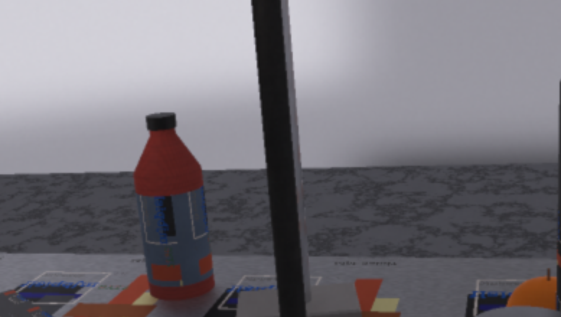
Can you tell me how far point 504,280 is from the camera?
0.798 m

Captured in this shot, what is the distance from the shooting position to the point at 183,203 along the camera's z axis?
0.800 metres

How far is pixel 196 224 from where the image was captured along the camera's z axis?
31.99 inches

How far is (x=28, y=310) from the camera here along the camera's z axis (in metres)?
0.793

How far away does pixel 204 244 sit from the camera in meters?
0.823
